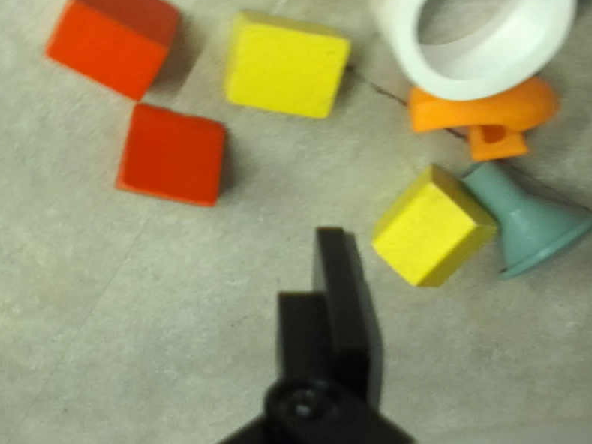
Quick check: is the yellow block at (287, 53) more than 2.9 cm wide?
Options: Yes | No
Yes

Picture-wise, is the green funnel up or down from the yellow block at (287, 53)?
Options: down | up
down

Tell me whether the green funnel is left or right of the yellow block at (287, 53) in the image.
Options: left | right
right

